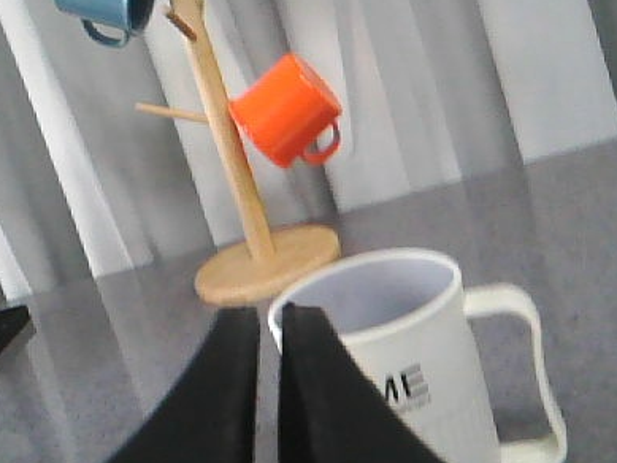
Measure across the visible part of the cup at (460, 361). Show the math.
Actual size ≈ 12.2 cm
Edge pixels: (327, 267), (565, 436)
Size in the image = sqrt((565 - 327)^2 + (436 - 267)^2) = 292 px
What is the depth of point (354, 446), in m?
0.076
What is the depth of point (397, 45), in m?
0.742
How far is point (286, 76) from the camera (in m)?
0.643
